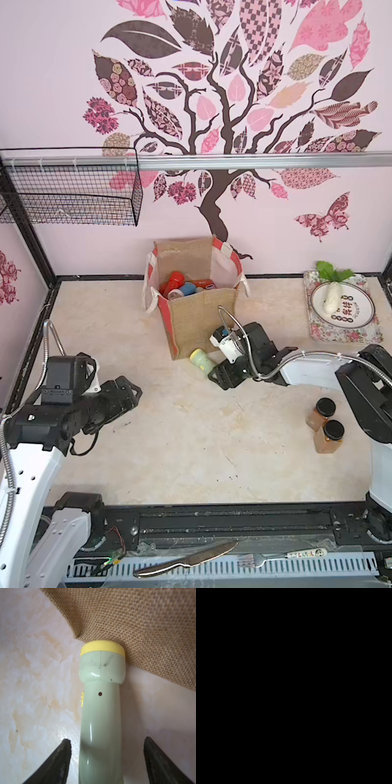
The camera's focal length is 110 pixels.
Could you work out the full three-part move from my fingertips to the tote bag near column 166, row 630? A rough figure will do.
right by 2 inches, up by 3 inches, forward by 1 inch
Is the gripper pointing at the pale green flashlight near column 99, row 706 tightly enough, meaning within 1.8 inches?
yes
